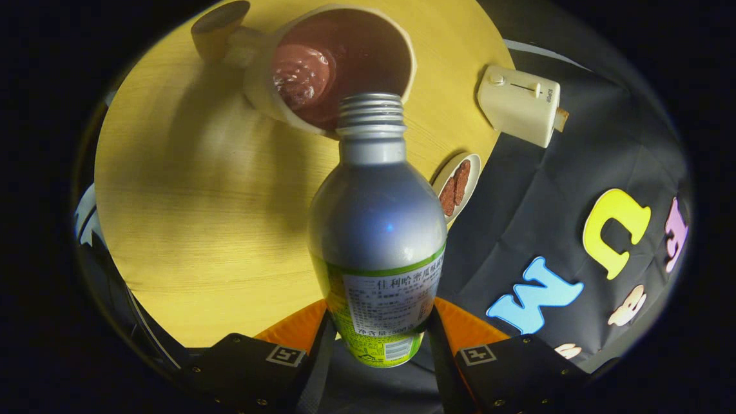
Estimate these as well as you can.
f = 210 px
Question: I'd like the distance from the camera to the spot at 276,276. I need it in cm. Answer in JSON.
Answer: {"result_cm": 30.1}

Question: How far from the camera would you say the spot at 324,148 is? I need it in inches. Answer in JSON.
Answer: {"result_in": 9.4}

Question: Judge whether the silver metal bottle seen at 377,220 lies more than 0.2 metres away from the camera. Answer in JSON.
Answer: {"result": false}

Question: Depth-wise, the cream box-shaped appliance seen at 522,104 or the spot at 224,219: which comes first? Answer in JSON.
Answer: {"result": "spot at 224,219"}

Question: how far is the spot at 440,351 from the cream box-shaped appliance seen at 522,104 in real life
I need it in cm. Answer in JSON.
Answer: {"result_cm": 41.9}

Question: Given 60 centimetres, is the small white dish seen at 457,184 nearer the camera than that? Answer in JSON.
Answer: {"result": true}

